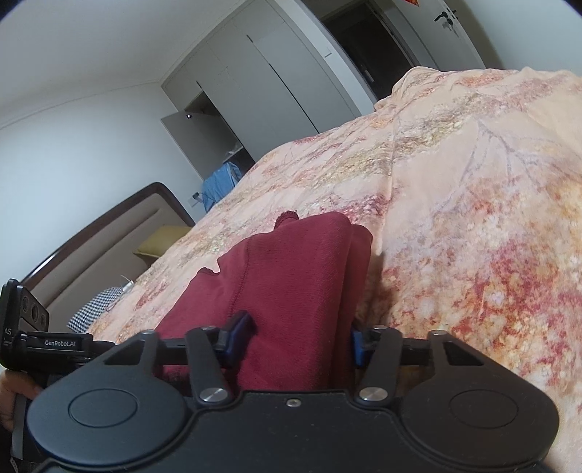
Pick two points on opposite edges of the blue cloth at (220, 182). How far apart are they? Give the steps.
Actual size ≈ 51.8 cm
Edge pixels: (202, 199), (238, 167)
Size in pixels = √((238 - 202)² + (199 - 167)²) = 48 px
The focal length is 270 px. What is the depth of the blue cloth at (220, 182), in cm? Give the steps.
Distance from the camera = focal length · actual size / size in pixels = 270 · 51.8 / 48 = 291.4 cm
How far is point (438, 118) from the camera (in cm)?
35.5
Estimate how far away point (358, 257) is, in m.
0.143
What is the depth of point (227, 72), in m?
2.509
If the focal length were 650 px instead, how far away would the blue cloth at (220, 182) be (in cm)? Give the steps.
Distance from the camera = focal length · actual size / size in pixels = 650 · 51.8 / 48 = 701.5 cm
